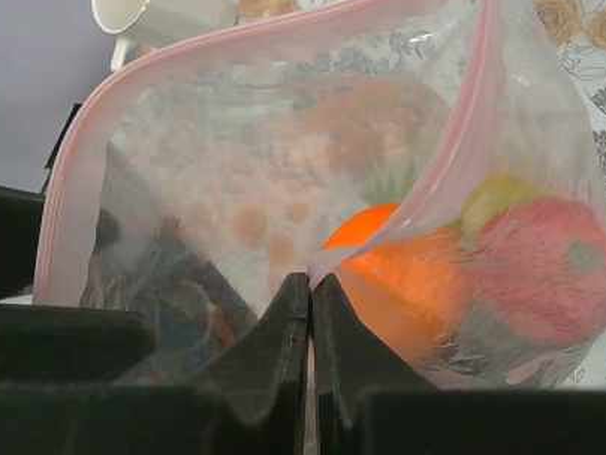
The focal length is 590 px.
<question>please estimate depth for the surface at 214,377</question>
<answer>Around 8.2 centimeters.</answer>
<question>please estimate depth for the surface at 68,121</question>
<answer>Around 71.9 centimeters.</answer>
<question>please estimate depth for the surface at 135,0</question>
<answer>Around 52.1 centimeters.</answer>
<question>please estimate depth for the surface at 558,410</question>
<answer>Around 3.3 centimeters.</answer>
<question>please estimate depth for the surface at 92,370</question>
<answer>Around 15.2 centimeters.</answer>
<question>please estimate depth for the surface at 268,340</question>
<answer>Around 9.7 centimeters.</answer>
